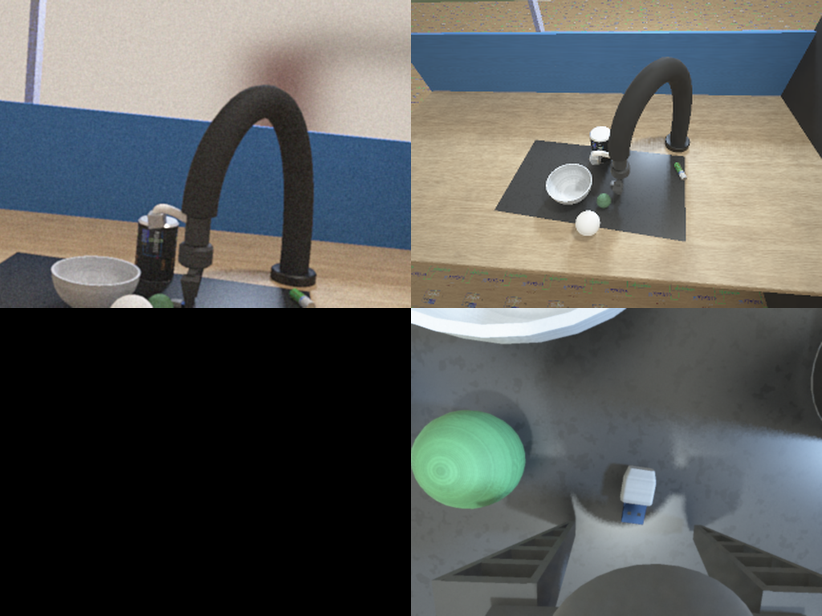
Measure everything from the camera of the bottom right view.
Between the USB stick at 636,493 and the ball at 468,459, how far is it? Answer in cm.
About 7.7 cm
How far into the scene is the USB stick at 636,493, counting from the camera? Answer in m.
About 0.128 m
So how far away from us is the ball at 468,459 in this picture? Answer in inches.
About 3.6 in
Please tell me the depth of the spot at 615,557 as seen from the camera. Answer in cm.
About 14.5 cm
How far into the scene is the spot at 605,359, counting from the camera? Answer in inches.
About 4.8 in
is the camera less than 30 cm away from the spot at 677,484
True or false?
True
